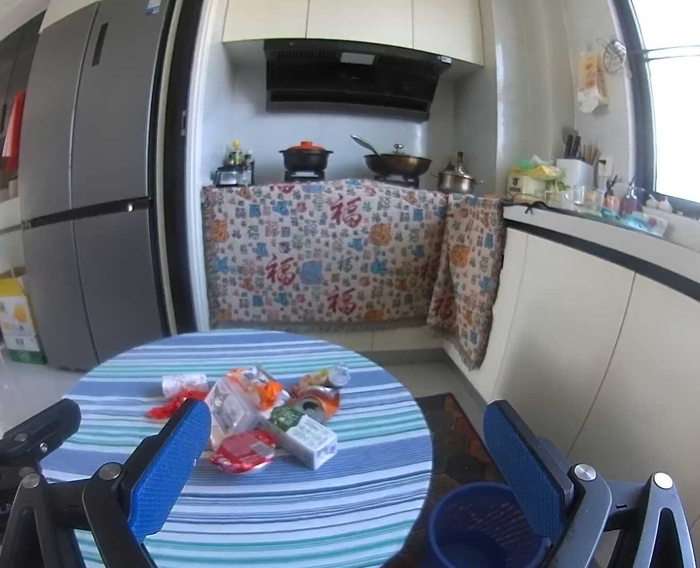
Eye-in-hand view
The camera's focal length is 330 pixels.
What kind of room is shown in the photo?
A home kitchen
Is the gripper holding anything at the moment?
No, its jaws are open and nothing is between them.
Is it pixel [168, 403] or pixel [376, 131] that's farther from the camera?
pixel [376, 131]
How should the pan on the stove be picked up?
By its handle, keeping it level
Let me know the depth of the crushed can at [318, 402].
45.4 centimetres
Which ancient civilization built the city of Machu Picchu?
The Inca civilization built Machu Picchu.
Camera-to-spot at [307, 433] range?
39.1 centimetres
